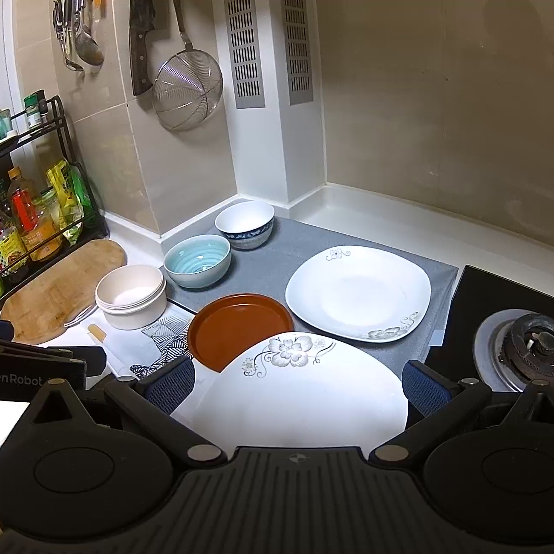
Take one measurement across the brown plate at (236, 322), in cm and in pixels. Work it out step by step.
Real size ≈ 15.2 cm
Edges: (190, 351), (278, 302)
Size in pixels = sqrt((278 - 190)^2 + (351 - 302)^2) = 101 px
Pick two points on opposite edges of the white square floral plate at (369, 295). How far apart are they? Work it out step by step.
Real size ≈ 21.5 cm
Edges: (291, 277), (426, 308)
Size in pixels = sqrt((426 - 291)^2 + (308 - 277)^2) = 139 px
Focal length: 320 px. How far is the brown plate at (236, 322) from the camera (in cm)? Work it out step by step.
Distance from the camera = focal length * real size / size in pixels = 320 * 15.2 / 101 = 48.2 cm
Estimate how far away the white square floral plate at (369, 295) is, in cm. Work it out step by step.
Distance from the camera = focal length * real size / size in pixels = 320 * 21.5 / 139 = 49.5 cm
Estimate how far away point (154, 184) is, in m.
0.56
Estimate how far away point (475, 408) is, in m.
0.07
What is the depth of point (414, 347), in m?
0.40
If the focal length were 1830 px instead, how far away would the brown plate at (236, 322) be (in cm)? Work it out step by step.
Distance from the camera = focal length * real size / size in pixels = 1830 * 15.2 / 101 = 275.4 cm
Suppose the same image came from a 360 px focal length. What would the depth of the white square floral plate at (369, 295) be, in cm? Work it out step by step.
Distance from the camera = focal length * real size / size in pixels = 360 * 21.5 / 139 = 55.7 cm
